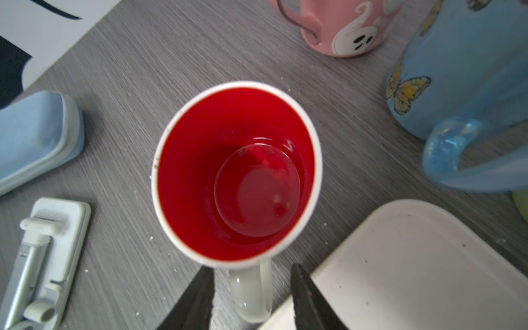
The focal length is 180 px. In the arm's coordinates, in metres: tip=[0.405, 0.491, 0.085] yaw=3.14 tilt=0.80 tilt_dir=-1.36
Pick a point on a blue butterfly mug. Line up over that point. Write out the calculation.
Blue butterfly mug: pixel (457, 85)
Spot straight below the gripper: (249, 272)
Offset right in the picture ~ 0.113 m
Offset up in the picture ~ 0.087 m
Picture right, in the arm's axes = (cos(yaw), sin(yaw)) = (cos(3.14), sin(3.14)) = (-1.000, 0.002)
Picture up, in the arm's axes = (-sin(yaw), cos(yaw)) = (-0.002, -1.000)
Move = offset right * picture right + offset up * picture up = 0.113 * (-1.000, 0.002) + 0.087 * (-0.002, -1.000) = (-0.113, -0.087) m
Goal = tip + move = (0.405, 0.491) + (-0.113, -0.087) = (0.292, 0.404) m
Length of the move = sqrt((-0.113)**2 + (-0.087)**2) = 0.143 m
Lined up before the move (within 0.02 m)? 0.143 >= 0.02, so no
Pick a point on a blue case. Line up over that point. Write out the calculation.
Blue case: pixel (41, 123)
Spot straight below the gripper: (249, 272)
Offset right in the picture ~ -0.214 m
Offset up in the picture ~ 0.116 m
Picture right, in the arm's axes = (cos(yaw), sin(yaw)) = (cos(3.14), sin(3.14)) = (-1.000, 0.002)
Picture up, in the arm's axes = (-sin(yaw), cos(yaw)) = (-0.002, -1.000)
Move = offset right * picture right + offset up * picture up = -0.214 * (-1.000, 0.002) + 0.116 * (-0.002, -1.000) = (0.214, -0.116) m
Goal = tip + move = (0.405, 0.491) + (0.214, -0.116) = (0.619, 0.375) m
Length of the move = sqrt(0.214**2 + (-0.116)**2) = 0.243 m
Lined up before the move (within 0.02 m)? 0.243 >= 0.02, so no
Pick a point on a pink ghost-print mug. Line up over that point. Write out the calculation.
Pink ghost-print mug: pixel (343, 26)
Spot straight below the gripper: (249, 272)
Offset right in the picture ~ 0.073 m
Offset up in the picture ~ 0.160 m
Picture right, in the arm's axes = (cos(yaw), sin(yaw)) = (cos(3.14), sin(3.14)) = (-1.000, 0.002)
Picture up, in the arm's axes = (-sin(yaw), cos(yaw)) = (-0.002, -1.000)
Move = offset right * picture right + offset up * picture up = 0.073 * (-1.000, 0.002) + 0.160 * (-0.002, -1.000) = (-0.073, -0.160) m
Goal = tip + move = (0.405, 0.491) + (-0.073, -0.160) = (0.332, 0.331) m
Length of the move = sqrt((-0.073)**2 + (-0.160)**2) = 0.176 m
Lined up before the move (within 0.02 m)? 0.176 >= 0.02, so no
